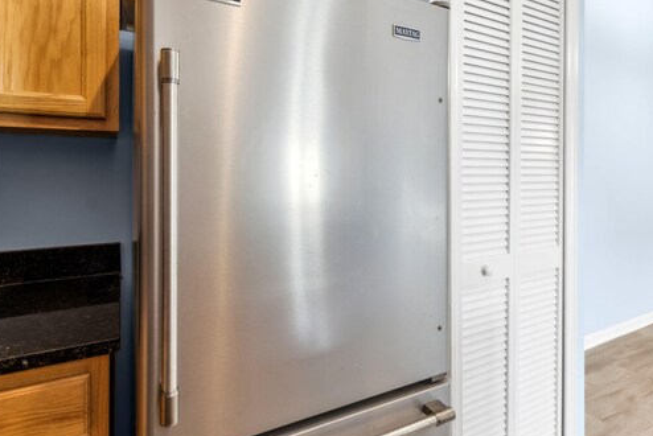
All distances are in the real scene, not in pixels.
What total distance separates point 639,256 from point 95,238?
4147 mm

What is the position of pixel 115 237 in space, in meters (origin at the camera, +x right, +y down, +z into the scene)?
(-0.71, 0.06, 1.59)

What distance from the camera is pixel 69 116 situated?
1243 mm

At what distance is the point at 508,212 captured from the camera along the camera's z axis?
65.2 inches

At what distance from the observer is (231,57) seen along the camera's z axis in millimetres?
912

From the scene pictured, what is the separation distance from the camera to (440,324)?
50.6 inches

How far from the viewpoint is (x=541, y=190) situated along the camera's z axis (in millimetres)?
1778

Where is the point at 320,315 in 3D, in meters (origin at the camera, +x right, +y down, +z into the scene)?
(-0.01, 0.22, 1.05)

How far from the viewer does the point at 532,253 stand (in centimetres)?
175

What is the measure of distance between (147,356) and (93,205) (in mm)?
856

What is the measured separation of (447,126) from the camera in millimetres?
1255

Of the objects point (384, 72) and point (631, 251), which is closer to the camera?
point (384, 72)

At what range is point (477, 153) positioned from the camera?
1549 millimetres

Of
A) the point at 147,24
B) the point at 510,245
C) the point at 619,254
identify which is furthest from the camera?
the point at 619,254

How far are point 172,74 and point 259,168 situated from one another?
0.80 feet

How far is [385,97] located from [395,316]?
1.82 ft

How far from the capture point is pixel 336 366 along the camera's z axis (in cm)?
109

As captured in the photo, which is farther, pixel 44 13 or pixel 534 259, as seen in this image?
pixel 534 259

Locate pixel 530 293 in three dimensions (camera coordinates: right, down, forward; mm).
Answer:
(793, 294, 1775)

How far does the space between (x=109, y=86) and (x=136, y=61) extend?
0.45 metres

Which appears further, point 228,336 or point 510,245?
point 510,245

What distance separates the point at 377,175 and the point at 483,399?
39.0 inches

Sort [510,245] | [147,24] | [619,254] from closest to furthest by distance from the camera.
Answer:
[147,24]
[510,245]
[619,254]
